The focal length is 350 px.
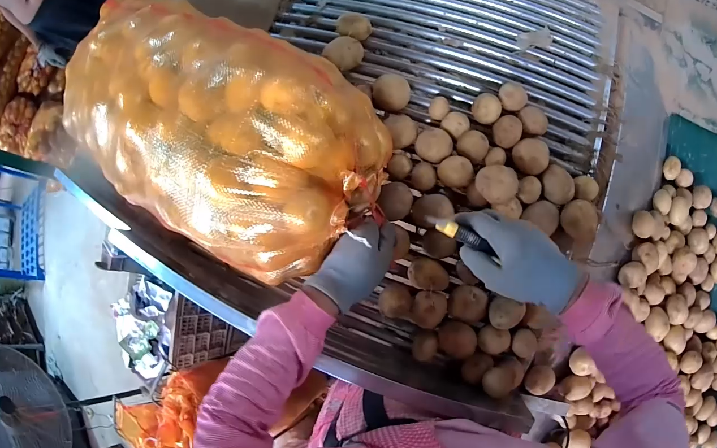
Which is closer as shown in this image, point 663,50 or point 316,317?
point 316,317

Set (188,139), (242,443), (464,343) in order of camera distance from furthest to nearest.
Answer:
(464,343), (188,139), (242,443)

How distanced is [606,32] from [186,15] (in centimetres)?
72.7

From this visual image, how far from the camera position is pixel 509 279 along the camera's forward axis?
31.7 cm

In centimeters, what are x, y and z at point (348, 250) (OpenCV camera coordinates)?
(-1.1, 3.0, 39.6)

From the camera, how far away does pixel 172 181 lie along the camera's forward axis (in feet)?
1.126

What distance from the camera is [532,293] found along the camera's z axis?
30.7 cm

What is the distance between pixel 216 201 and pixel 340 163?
13.4 cm

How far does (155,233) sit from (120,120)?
304mm

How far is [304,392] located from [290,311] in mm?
960

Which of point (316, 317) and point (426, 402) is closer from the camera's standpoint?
point (316, 317)

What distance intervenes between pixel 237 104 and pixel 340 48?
0.866 feet

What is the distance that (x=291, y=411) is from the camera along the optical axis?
3.589 ft

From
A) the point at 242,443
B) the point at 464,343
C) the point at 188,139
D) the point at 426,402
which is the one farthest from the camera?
the point at 464,343

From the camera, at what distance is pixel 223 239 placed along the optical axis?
0.354 m

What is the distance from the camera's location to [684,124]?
20.03 inches

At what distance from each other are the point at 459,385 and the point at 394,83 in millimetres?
466

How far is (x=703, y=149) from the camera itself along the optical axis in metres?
0.492

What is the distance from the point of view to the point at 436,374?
1.601 ft

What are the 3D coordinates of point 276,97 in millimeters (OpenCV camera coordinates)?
(-82, -122, 319)

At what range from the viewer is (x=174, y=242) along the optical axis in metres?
0.612

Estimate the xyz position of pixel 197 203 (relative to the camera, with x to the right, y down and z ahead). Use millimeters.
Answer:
(-170, -18, 341)
